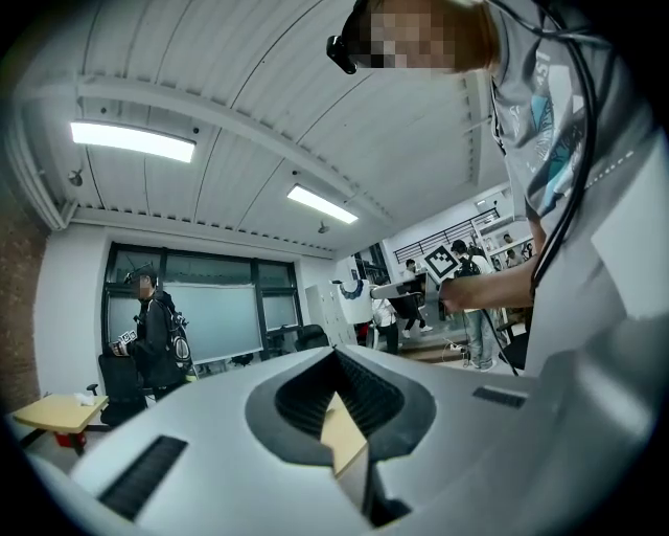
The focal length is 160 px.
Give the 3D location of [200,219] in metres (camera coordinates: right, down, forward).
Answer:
(-1.937, -0.694, 1.784)

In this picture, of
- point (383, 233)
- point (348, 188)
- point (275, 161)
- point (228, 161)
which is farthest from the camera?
point (383, 233)

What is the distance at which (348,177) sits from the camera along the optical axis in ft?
7.072

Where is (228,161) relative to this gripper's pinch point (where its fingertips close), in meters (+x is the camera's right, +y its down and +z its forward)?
(-1.146, -1.177, 1.176)

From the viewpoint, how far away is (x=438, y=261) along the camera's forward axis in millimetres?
288

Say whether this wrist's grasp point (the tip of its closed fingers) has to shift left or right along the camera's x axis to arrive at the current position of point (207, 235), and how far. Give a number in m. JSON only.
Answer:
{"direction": "left", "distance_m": 2.103}

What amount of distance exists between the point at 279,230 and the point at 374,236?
226.2 cm

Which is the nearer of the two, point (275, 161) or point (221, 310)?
point (275, 161)

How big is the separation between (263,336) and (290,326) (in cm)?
65.8

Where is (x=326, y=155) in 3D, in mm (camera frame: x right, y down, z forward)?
(-117, -1379, 1690)

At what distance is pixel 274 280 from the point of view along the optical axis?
135.62 inches

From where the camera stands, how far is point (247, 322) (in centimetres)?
260.6

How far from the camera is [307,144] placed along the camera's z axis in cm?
147.7

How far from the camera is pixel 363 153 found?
5.915 ft

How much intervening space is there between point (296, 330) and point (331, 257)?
7.218 ft

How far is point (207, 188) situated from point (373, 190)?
2526 mm

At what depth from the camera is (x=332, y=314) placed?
3.219 m

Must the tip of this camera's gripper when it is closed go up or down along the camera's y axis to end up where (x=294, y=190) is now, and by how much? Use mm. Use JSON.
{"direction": "up", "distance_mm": 912}

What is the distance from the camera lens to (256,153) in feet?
4.423

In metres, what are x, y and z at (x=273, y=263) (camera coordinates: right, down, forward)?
(-1.480, -0.111, 3.562)

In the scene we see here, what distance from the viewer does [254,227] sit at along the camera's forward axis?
2.465 metres

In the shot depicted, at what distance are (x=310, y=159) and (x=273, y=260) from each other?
240.7cm

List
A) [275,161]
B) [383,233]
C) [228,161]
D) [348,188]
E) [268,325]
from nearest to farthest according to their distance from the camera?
1. [228,161]
2. [275,161]
3. [348,188]
4. [268,325]
5. [383,233]

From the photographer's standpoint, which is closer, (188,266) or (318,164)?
(318,164)

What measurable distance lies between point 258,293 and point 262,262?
762 mm

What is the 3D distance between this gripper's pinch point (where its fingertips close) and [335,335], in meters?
3.218
